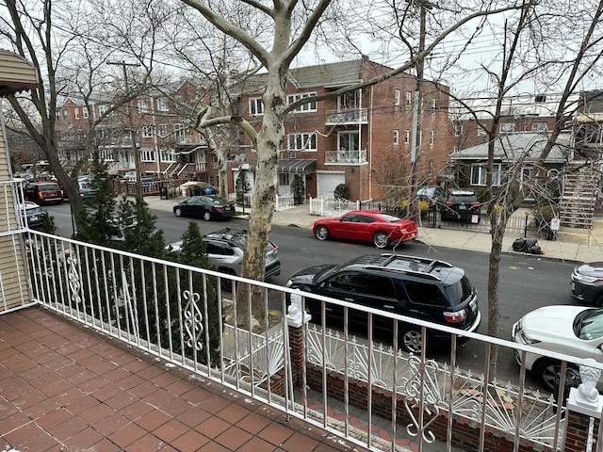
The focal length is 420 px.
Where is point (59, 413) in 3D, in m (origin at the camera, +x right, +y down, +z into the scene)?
(-1.79, 1.39, 3.11)

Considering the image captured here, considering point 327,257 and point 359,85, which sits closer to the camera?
point 359,85

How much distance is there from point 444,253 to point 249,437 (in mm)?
14349

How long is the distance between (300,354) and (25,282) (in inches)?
144

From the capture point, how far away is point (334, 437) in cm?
284

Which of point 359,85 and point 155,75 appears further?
point 155,75

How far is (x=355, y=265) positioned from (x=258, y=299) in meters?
2.54

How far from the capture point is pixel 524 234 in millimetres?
17969

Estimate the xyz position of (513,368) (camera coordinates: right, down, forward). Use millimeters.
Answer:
(3838, 2590, 7645)

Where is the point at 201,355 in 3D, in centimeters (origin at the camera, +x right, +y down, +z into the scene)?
(-146, 189, 614)

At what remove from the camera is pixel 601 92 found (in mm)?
6398

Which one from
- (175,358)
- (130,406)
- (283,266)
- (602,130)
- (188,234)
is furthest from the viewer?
(283,266)

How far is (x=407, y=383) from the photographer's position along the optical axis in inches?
97.9

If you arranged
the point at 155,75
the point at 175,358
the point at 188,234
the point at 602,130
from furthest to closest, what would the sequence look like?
the point at 155,75 → the point at 188,234 → the point at 602,130 → the point at 175,358

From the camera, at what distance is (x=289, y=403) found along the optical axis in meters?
3.13

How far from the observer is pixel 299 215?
2475 cm

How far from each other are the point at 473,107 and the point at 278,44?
4141 mm

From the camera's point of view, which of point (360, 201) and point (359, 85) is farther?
point (360, 201)

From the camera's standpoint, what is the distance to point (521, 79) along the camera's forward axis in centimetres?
712

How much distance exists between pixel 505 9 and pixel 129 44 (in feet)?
40.4

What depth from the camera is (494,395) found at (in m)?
6.44

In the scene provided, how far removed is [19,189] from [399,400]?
5.81m

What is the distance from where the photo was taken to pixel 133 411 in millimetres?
3119
